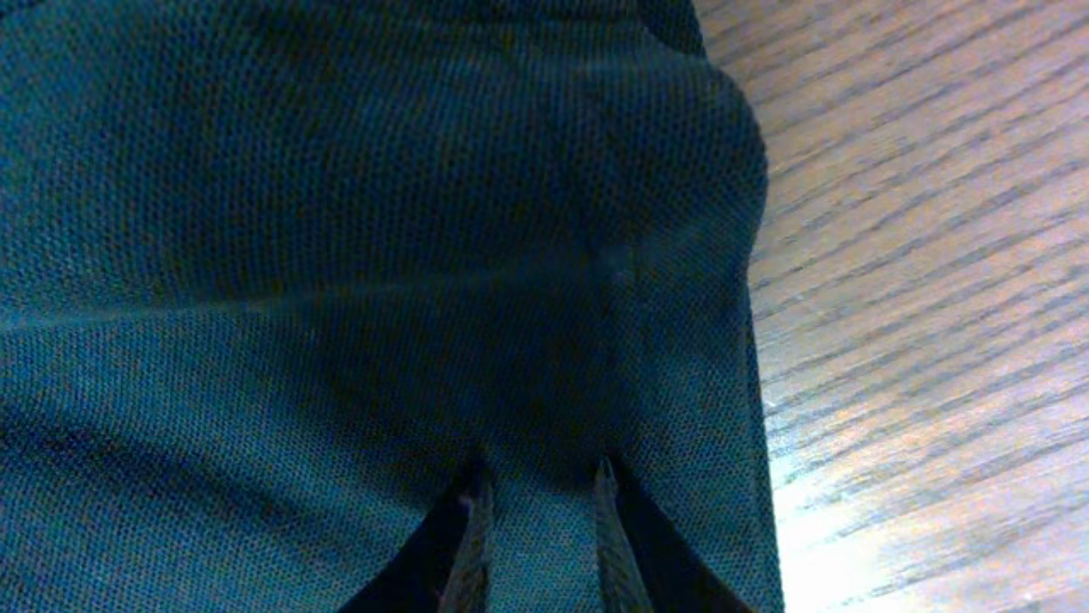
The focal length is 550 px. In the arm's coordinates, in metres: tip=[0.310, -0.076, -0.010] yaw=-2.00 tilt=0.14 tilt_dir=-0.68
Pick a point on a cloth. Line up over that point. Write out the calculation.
Cloth: pixel (380, 222)
Spot straight below the gripper: (538, 507)
Gap right in the image ≈ -0.022 m
Gap up in the image ≈ 0.049 m
Image right, in the arm's axes = (cos(yaw), sin(yaw)) = (cos(-2.00), sin(-2.00)) = (-0.416, -0.909)
Image up, in the arm's axes = (-sin(yaw), cos(yaw)) = (0.909, -0.416)
Move = gap right × image right + gap up × image up = -0.022 × (-0.416, -0.909) + 0.049 × (0.909, -0.416) = (0.054, 0.000) m
Target = tip + move = (0.310, -0.076) + (0.054, 0.000) = (0.364, -0.076) m
Length of the move = √(0.054² + 0.000²) = 0.054 m
Lined up before moving (within 0.02 m)? 0.054 ≥ 0.02, so no
